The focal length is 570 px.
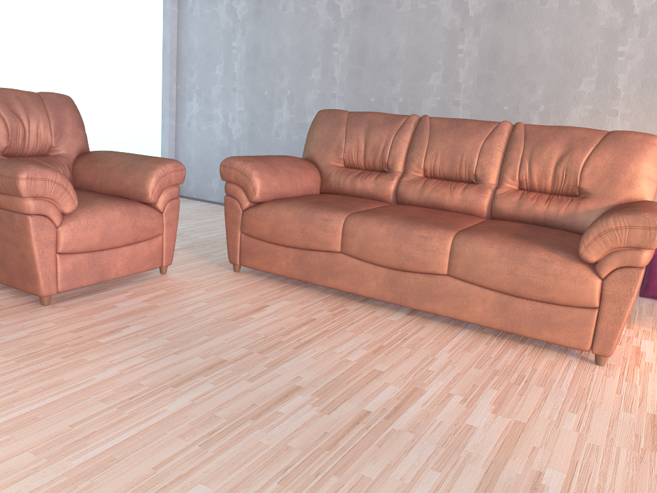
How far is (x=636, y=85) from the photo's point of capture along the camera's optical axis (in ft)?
11.8

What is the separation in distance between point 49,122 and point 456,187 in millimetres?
2227

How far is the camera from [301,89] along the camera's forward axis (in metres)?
4.84

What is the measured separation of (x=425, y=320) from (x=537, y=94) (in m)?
2.07

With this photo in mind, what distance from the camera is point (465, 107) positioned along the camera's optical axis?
4.17m

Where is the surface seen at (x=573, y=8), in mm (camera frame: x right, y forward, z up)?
(1601, 3713, 1555)

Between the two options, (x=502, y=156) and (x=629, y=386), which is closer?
(x=629, y=386)

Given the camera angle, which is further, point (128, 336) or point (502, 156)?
point (502, 156)

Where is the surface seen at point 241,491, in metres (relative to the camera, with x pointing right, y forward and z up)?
(-0.21, 1.40, -0.60)

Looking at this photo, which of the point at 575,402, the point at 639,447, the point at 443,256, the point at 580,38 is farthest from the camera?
the point at 580,38

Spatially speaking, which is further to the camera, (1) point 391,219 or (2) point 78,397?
(1) point 391,219

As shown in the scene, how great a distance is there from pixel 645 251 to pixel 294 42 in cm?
349

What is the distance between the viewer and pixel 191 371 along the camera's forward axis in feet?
6.56

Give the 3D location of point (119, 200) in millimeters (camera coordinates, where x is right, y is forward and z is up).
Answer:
(-1036, 2813, 227)

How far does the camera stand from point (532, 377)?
85.8 inches

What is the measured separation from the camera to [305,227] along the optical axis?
292 centimetres

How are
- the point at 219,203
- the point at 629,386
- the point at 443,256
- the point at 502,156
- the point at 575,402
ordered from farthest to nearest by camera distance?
the point at 219,203
the point at 502,156
the point at 443,256
the point at 629,386
the point at 575,402

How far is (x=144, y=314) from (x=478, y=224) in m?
1.64

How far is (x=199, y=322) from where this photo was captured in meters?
2.46

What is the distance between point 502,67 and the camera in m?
3.99

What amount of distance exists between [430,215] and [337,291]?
639 mm

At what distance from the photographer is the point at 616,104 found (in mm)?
3674

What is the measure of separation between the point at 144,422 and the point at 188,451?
0.20 m
